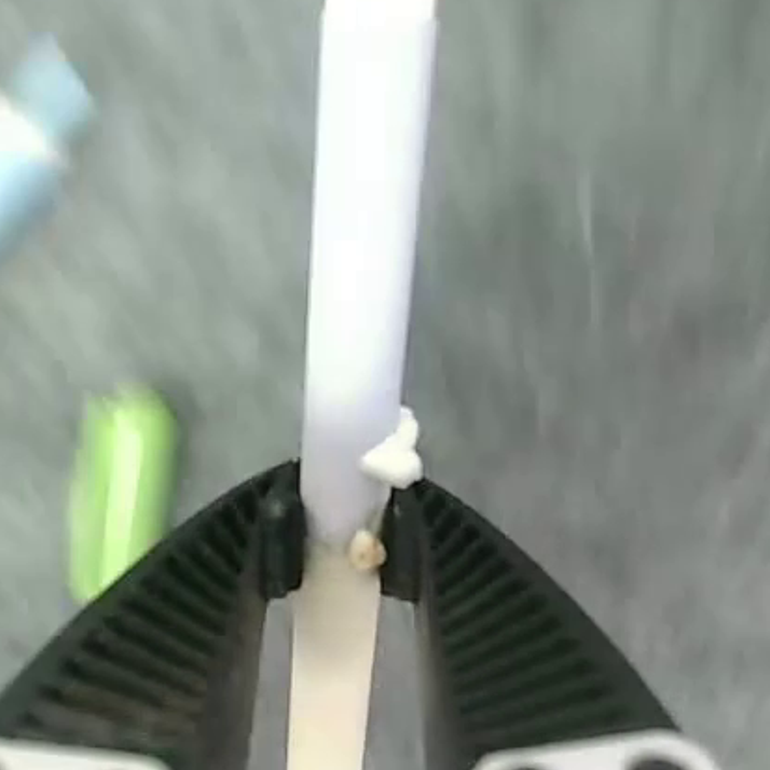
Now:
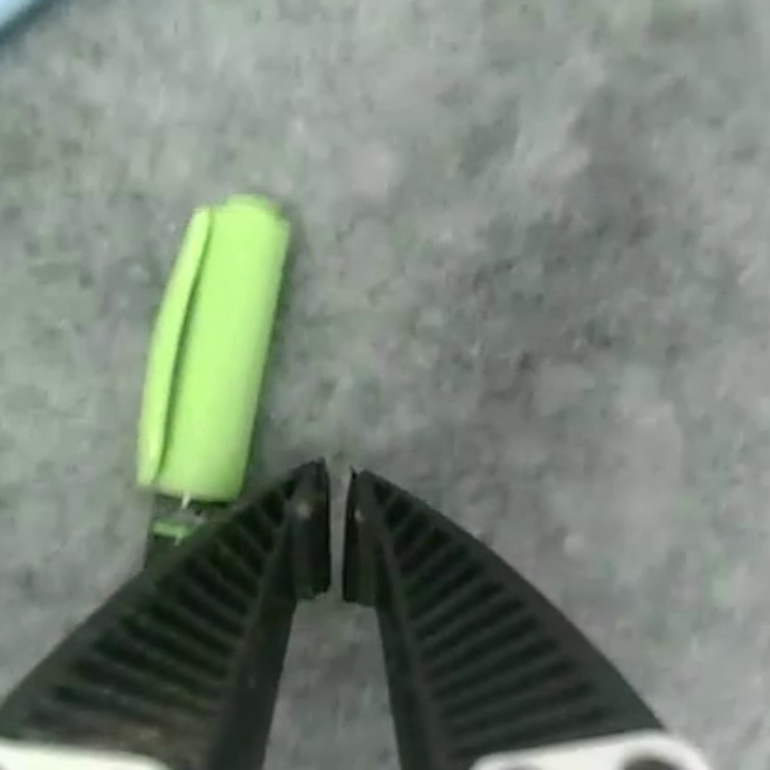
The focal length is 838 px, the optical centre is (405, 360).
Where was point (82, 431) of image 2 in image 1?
[45, 549]
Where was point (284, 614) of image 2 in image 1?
on the gripper
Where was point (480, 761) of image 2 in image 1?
on the gripper
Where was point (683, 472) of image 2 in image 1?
hidden
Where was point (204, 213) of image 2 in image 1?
[107, 409]
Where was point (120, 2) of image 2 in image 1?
[41, 245]
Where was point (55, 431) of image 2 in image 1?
[26, 549]
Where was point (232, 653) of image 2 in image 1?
on the gripper
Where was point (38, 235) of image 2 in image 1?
[0, 419]
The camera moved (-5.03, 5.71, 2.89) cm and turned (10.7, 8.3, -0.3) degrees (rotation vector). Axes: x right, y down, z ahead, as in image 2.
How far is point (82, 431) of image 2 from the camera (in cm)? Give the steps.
Same point in image 1: (45, 549)
Lens distortion: small
Without the rotation = (45, 549) rotated by (-10.7, -8.3, 0.3) degrees = (-142, 744)
Parallax in y = 744 - 431 = 313 px
Pixels from centre = 744 - 360 = 384 px
Depth = (focal length · move down - pixels from centre · move ahead) / parallax = (838 · 5.71 - 384 · 2.89) / 313 = (4784.98 - 1109.76) / 313 = 3675.22 / 313 = 11.7 cm
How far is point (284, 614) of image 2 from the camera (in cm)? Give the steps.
Same point in image 1: it moves with the camera, so can't triangulate
Estimated depth ≈ 11.1 cm
